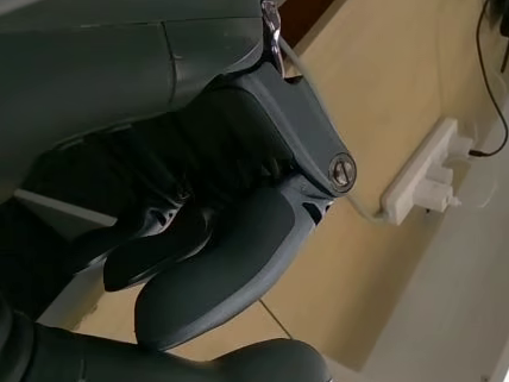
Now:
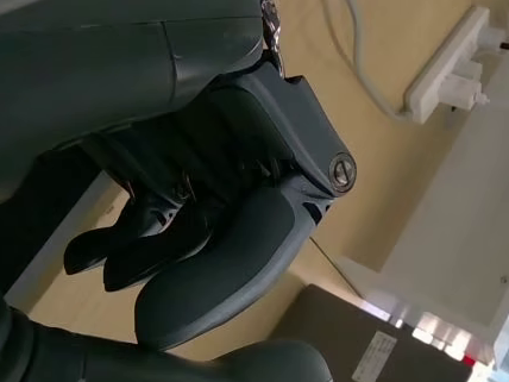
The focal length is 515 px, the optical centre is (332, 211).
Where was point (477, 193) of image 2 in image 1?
[454, 291]
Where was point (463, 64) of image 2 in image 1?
[435, 170]
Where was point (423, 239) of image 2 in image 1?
[404, 338]
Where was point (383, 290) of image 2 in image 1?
out of view
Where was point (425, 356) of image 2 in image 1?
out of view
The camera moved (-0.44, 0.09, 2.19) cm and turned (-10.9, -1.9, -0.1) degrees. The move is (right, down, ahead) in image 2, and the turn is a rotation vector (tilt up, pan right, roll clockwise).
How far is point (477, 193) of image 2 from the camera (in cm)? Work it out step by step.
In image 1: (454, 291)
Lens distortion: small
With the camera's turn undone = (454, 291) rotated by (10.9, 1.9, 0.1) degrees = (471, 193)
Parallax in x = 471 - 477 = -6 px, too small to triangulate
Depth by eye ≈ 83.8 cm
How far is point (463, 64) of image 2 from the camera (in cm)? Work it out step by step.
In image 1: (435, 170)
Lens distortion: small
With the camera's turn undone = (435, 170) rotated by (10.9, 1.9, 0.1) degrees = (457, 68)
Parallax in x = 457 - 463 = -6 px, too small to triangulate
Depth by eye ≈ 71.6 cm
